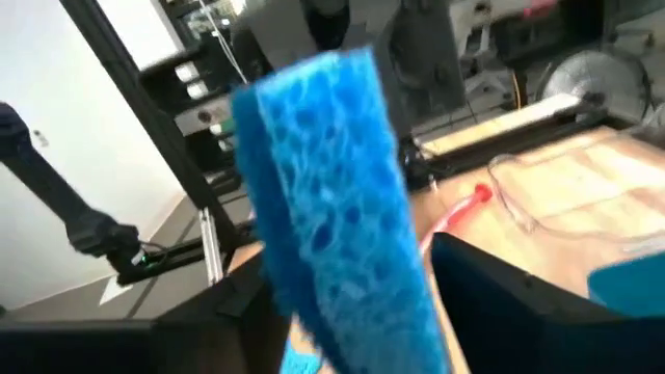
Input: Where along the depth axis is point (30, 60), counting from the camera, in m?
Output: 2.39 m
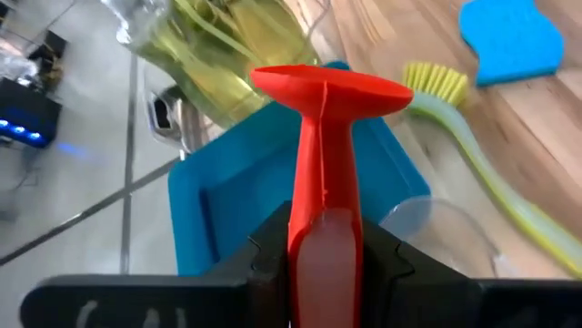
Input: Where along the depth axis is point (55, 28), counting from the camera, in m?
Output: 3.95 m
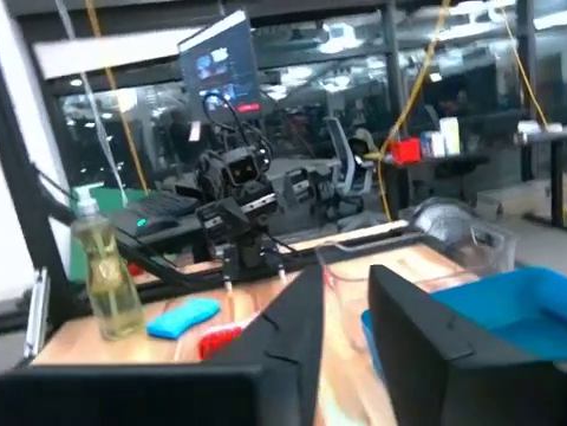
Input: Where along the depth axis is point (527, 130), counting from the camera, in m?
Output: 2.67 m
